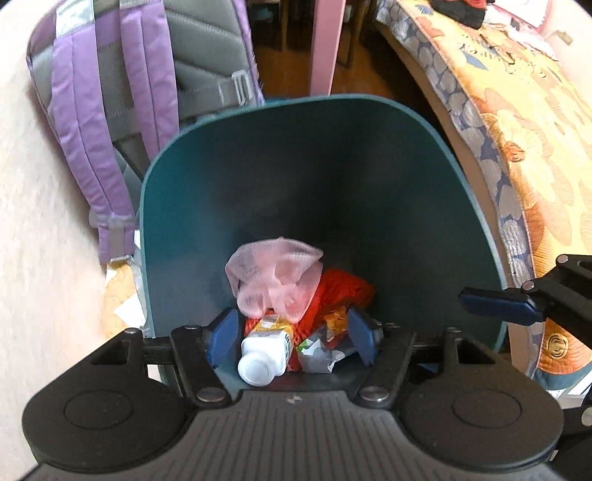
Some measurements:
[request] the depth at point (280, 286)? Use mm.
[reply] 336
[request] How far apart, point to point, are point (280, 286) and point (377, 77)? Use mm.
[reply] 1268
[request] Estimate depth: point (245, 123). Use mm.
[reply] 200
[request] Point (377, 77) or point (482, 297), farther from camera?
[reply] point (377, 77)
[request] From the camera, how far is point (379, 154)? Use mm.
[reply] 235
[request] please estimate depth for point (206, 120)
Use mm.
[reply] 185
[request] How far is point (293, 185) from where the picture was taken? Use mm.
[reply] 290
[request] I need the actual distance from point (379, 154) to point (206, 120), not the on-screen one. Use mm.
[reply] 152
